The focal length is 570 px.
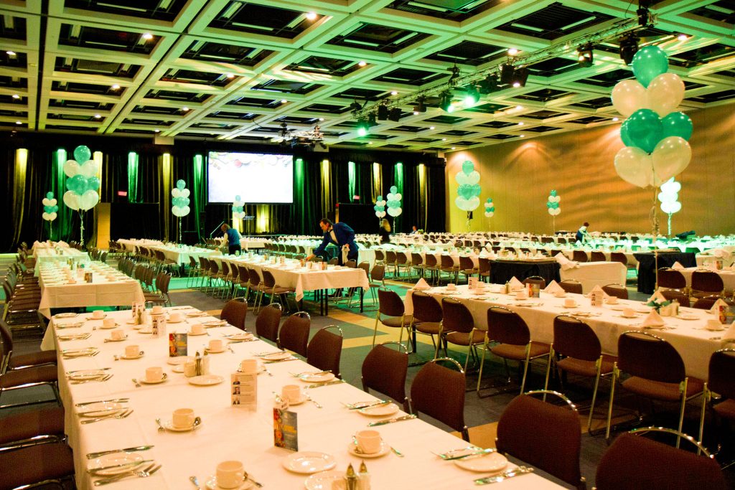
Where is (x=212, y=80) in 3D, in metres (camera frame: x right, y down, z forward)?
(-3.85, -4.09, 14.14)

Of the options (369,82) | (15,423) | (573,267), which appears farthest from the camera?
(369,82)

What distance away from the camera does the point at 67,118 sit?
60.3 ft

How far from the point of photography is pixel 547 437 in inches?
85.4

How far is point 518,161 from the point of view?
2447 cm

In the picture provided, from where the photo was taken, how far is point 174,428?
2.18 m

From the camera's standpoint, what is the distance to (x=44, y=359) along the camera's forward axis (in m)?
4.61

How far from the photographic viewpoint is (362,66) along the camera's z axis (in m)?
12.9

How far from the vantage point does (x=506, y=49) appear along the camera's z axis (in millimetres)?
11867

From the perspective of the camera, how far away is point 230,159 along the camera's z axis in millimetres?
23188

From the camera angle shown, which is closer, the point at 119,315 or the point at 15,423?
the point at 15,423

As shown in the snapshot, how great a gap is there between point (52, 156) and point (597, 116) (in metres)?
19.4

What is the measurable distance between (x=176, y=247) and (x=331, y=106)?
6345 millimetres

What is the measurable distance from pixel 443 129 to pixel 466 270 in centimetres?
1044

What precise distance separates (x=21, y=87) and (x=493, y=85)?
11658 mm

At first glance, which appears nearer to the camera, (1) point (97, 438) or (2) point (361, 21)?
(1) point (97, 438)

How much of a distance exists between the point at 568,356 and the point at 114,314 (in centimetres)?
390

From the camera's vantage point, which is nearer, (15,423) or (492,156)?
(15,423)

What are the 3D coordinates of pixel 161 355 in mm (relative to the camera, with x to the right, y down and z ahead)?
(-1245, 667, 3428)

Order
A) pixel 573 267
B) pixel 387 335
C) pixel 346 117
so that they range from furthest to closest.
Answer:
pixel 346 117, pixel 573 267, pixel 387 335

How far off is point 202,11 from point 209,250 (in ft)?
24.3

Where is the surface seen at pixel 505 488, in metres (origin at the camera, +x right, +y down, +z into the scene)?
(0.41, 0.73, 1.70)

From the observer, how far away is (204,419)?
91.1 inches
